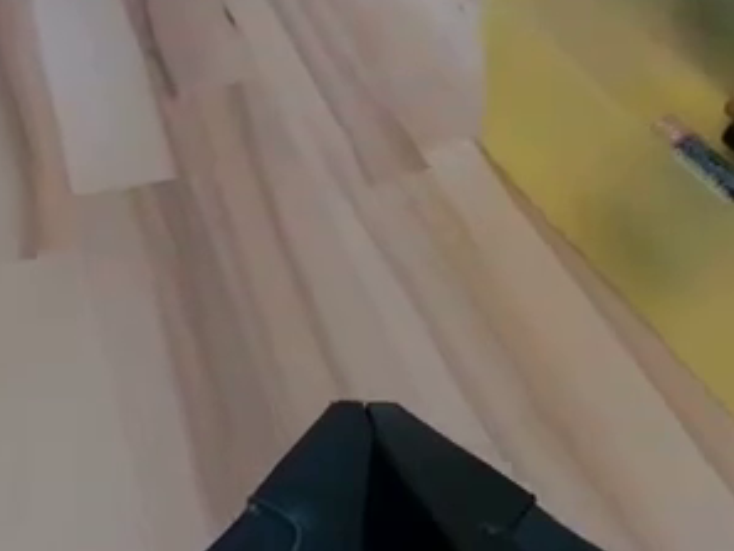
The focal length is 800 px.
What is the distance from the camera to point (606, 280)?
0.948 ft

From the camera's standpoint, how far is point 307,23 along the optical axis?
0.389 meters

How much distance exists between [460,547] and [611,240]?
0.742 feet

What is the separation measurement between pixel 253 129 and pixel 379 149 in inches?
2.11

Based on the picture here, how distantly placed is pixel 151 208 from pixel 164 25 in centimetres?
12.6

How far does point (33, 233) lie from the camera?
0.958 feet

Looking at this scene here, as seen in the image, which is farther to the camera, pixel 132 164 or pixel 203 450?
pixel 132 164

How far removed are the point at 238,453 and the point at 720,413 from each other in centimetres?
14.7

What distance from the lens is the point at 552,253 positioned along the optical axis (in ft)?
0.973

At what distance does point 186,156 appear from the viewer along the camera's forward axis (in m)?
0.323

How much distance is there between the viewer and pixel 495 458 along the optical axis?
0.241m

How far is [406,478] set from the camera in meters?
0.080

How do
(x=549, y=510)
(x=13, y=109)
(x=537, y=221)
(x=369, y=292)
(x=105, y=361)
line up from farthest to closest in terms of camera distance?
1. (x=13, y=109)
2. (x=537, y=221)
3. (x=369, y=292)
4. (x=105, y=361)
5. (x=549, y=510)

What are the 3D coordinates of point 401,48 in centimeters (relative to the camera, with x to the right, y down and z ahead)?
(1.5, -10.5, 37.7)

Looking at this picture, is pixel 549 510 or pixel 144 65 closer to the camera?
pixel 549 510

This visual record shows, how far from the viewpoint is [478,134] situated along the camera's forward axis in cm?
33.9

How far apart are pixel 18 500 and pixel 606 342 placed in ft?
0.627

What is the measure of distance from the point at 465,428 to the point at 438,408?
0.034 ft

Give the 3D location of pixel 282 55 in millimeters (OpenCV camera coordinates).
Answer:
(-40, -101, 370)

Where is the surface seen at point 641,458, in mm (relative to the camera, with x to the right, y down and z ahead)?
(80, 54, 244)

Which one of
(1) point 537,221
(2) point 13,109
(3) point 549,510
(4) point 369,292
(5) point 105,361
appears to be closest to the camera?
(3) point 549,510

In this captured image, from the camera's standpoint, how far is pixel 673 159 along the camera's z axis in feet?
0.766

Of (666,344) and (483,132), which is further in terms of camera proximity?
(483,132)
